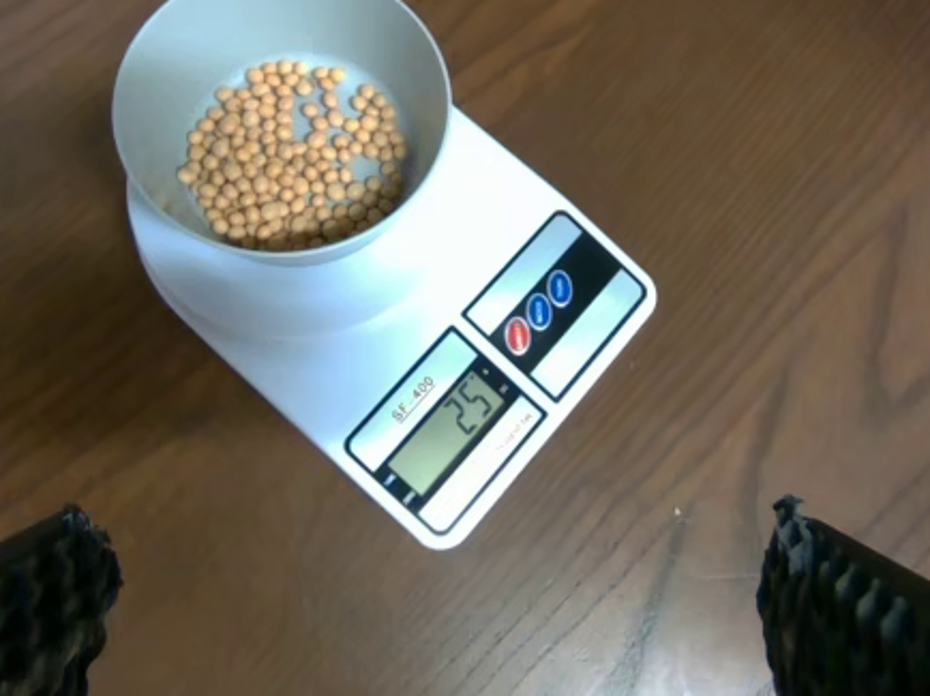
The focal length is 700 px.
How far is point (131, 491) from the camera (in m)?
0.288
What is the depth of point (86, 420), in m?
0.295
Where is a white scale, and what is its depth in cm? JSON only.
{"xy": [427, 345], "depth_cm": 29.1}
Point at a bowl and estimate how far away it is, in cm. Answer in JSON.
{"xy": [286, 9], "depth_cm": 27.1}
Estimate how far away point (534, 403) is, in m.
0.294
